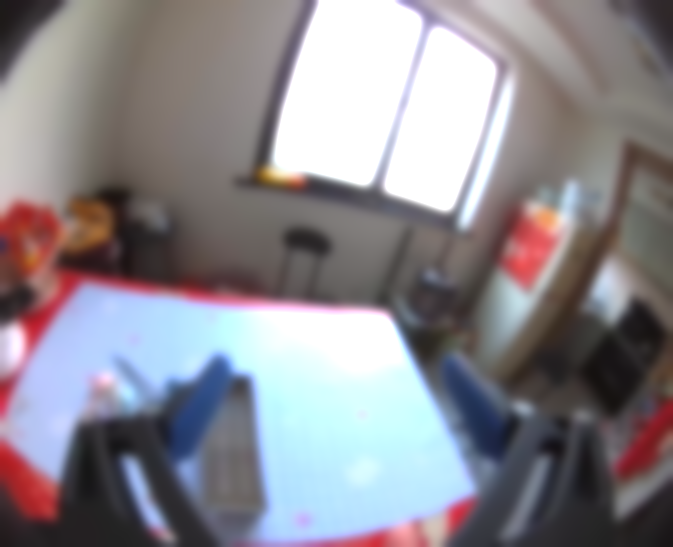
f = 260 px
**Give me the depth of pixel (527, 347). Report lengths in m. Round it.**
1.6

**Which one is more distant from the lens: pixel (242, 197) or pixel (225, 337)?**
pixel (242, 197)

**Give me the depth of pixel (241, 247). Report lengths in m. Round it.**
1.4

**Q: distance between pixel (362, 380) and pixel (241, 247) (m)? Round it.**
1.1

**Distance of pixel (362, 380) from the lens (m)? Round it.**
0.6

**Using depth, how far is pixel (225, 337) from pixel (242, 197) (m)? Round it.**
0.9

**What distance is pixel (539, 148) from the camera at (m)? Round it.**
1.3

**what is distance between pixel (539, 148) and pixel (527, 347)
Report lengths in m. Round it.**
1.6

